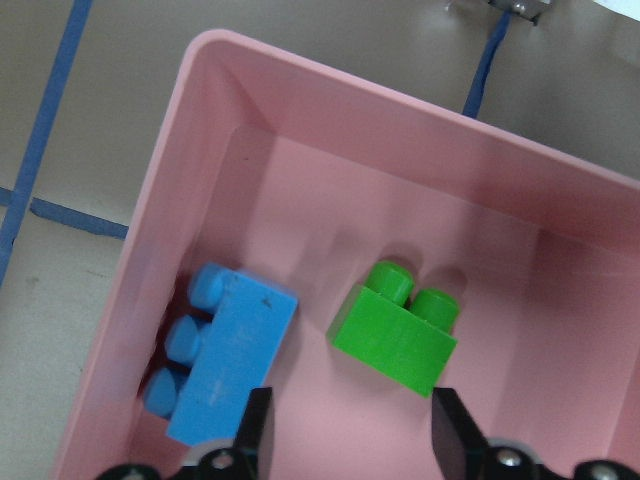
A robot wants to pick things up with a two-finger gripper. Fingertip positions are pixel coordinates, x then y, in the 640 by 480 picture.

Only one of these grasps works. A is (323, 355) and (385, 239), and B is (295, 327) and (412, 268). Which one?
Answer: A

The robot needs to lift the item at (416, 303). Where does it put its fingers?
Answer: [[316, 330], [457, 326]]

